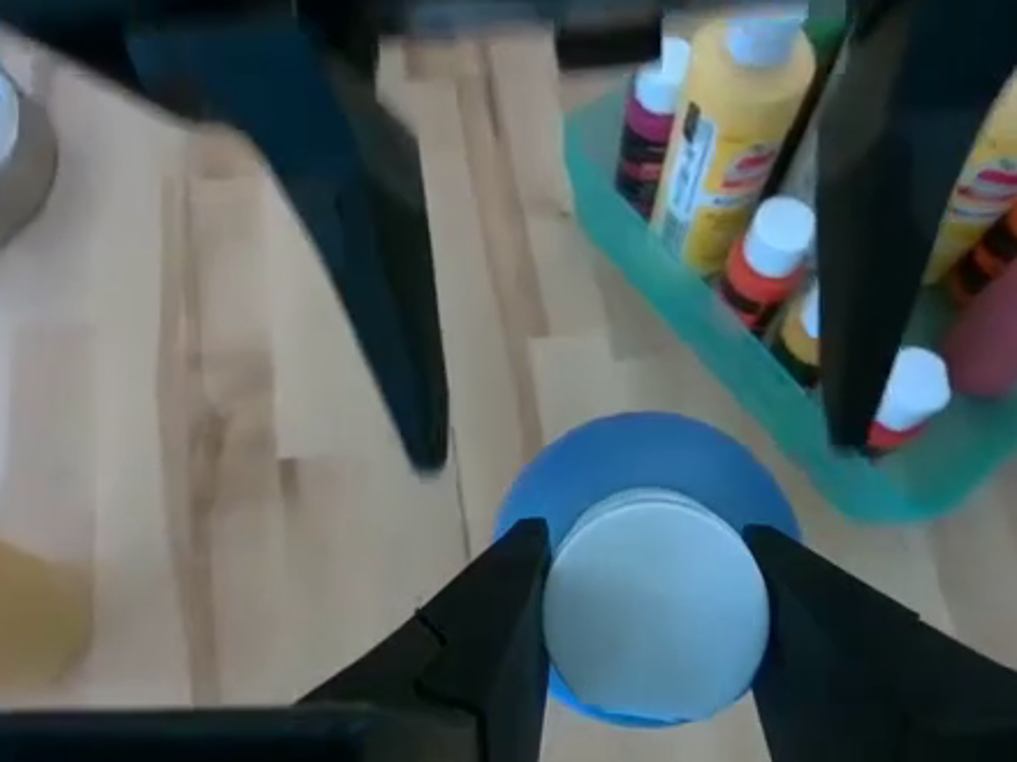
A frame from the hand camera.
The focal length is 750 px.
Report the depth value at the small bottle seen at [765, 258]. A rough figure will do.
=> roughly 315 mm
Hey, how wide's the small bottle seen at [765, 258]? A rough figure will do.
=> roughly 31 mm
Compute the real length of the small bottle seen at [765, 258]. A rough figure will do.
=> roughly 59 mm
